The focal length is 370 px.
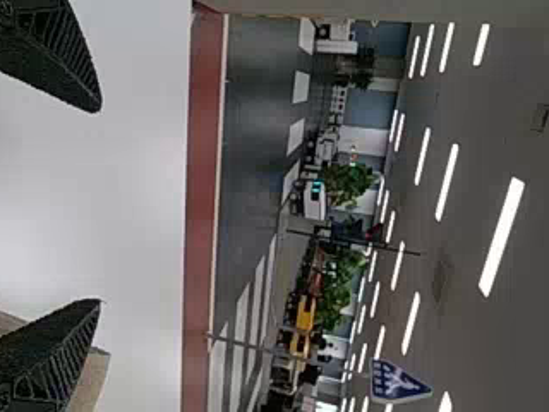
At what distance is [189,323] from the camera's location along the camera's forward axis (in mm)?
3301

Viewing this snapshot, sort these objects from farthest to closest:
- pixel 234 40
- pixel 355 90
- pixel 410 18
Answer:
pixel 355 90 → pixel 234 40 → pixel 410 18

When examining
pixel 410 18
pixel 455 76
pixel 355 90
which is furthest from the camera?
pixel 355 90

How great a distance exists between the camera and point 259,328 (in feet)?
21.868

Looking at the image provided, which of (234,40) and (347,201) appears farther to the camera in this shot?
(347,201)

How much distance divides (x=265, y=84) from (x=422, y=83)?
6.852 meters

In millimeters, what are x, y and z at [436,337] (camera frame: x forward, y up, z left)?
(5514, -1897, -2327)

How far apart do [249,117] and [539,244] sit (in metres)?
2.945

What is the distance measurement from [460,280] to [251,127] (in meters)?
3.325

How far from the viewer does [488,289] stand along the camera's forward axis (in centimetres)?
401.8

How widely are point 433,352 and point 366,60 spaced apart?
11317mm

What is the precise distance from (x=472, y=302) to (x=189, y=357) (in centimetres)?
324.2

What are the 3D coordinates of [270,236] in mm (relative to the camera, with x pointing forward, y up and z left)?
(6401, -515, 88)

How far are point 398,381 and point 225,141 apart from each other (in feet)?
8.561

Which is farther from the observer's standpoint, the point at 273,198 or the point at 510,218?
the point at 273,198

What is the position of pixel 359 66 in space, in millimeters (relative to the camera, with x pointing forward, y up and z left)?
(14097, 5240, -3147)

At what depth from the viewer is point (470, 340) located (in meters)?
4.281

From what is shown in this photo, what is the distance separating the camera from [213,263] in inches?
141.82

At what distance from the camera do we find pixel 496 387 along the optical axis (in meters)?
3.546

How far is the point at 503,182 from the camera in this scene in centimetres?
411.6

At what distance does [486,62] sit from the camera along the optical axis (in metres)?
5.267

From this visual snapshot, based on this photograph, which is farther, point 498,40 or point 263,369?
point 263,369

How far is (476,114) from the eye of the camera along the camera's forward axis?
5342mm
